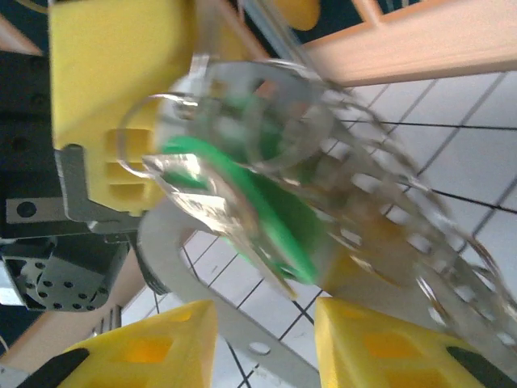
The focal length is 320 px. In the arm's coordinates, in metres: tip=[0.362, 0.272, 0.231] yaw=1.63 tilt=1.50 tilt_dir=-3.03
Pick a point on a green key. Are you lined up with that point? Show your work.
Green key: pixel (258, 211)
Spot straight below the gripper: below the image
Offset right in the image ≈ 0.022 m
Offset up in the image ≈ -0.001 m
Image right, in the arm's axes = (cos(yaw), sin(yaw)) = (cos(1.63), sin(1.63)) = (-0.059, 0.998)
Image up, in the arm's axes = (-sin(yaw), cos(yaw)) = (-0.998, -0.059)
Move = offset right × image right + offset up × image up = 0.022 × (-0.059, 0.998) + (-0.001) × (-0.998, -0.059) = (0.000, 0.022) m
New position = tip + move = (0.362, 0.272) + (0.000, 0.022) = (0.362, 0.294) m
Length of the move = √(0.000² + 0.022²) = 0.022 m
Lined up (within 0.02 m)? 0.022 ≥ 0.02, so no
